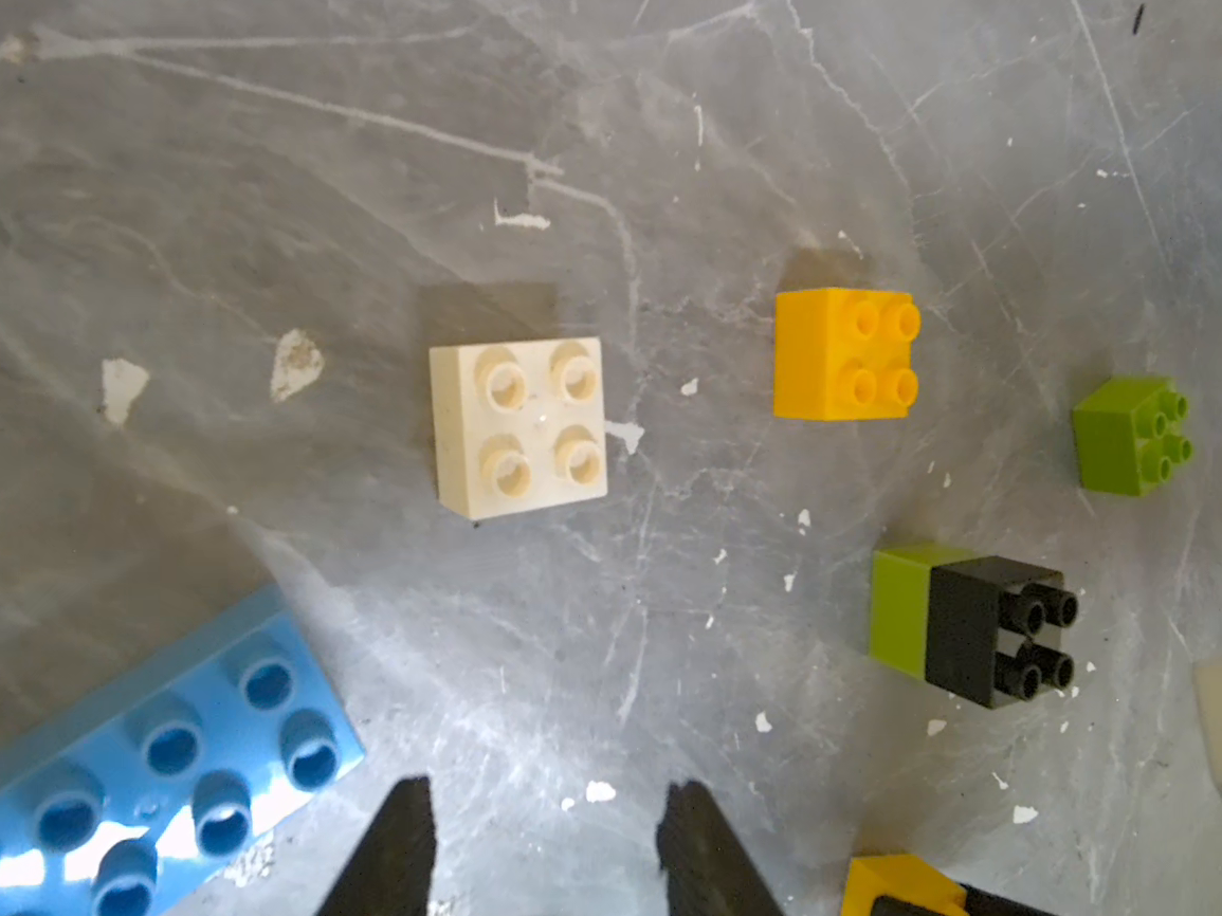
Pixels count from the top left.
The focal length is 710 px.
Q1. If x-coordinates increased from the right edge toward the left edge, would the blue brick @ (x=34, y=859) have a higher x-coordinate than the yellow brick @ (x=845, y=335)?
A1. yes

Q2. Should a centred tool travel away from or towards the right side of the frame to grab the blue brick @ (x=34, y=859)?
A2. away from

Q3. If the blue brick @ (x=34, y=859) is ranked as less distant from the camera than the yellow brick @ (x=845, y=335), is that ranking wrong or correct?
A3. correct

